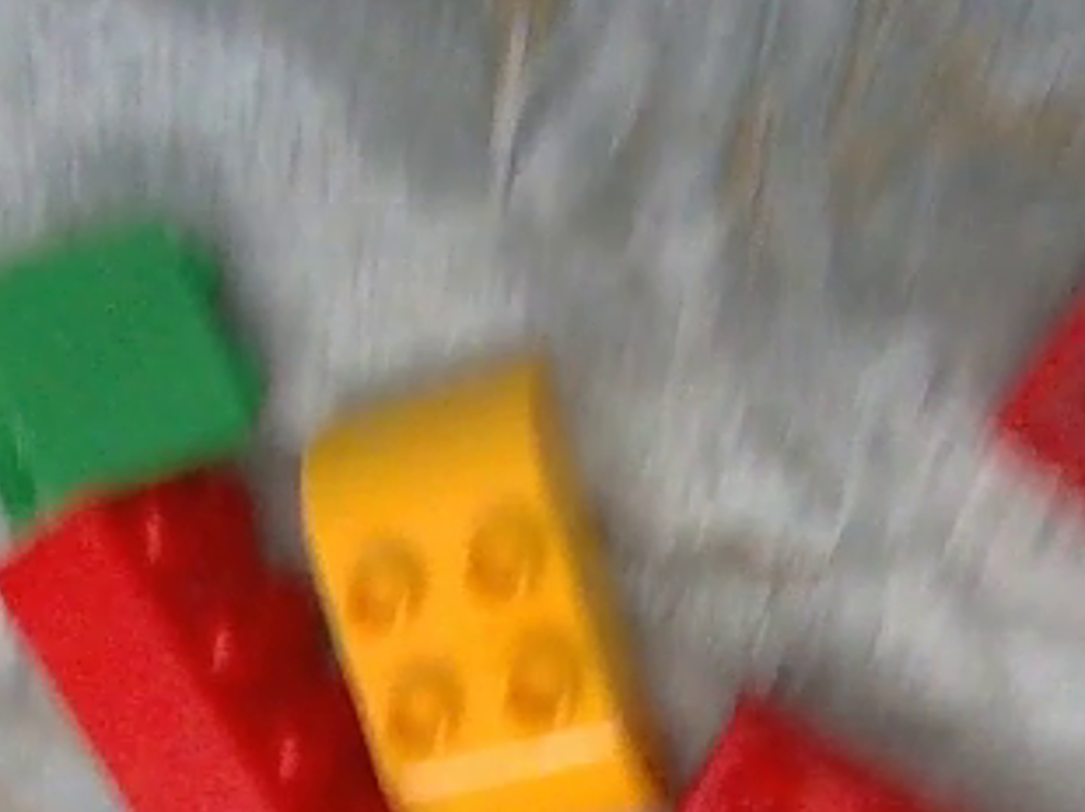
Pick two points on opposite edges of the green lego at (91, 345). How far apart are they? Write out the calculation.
True span ≈ 3.2 cm
Endpoints: (56, 245), (139, 483)
Span in the image = √((139 - 56)² + (483 - 245)²) = 252 px
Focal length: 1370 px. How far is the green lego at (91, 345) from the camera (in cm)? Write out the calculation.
Depth = focal length · true span / span in the image = 1370 · 3.2 / 252 = 17.4 cm
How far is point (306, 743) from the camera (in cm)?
17.1
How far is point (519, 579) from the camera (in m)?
0.17
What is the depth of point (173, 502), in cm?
17.2
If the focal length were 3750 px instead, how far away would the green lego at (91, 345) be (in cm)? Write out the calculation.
Depth = focal length · true span / span in the image = 3750 · 3.2 / 252 = 47.6 cm
